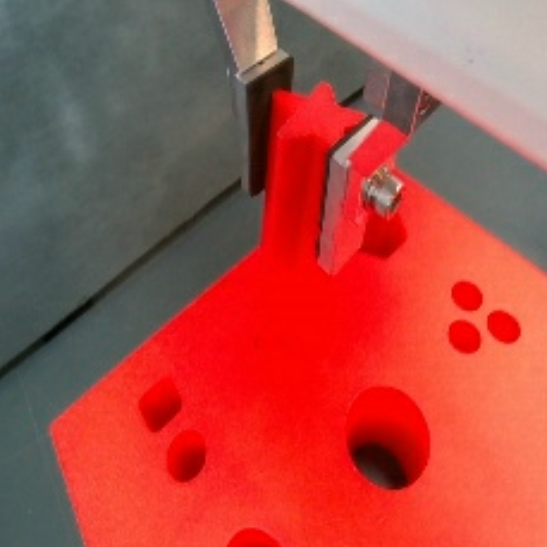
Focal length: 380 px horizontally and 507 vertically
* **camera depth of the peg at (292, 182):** 13.8 centimeters
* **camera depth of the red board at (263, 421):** 17.0 centimeters
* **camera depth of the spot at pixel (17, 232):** 26.2 centimeters
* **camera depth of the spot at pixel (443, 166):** 32.5 centimeters
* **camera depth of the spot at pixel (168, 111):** 30.6 centimeters
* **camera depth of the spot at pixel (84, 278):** 27.8 centimeters
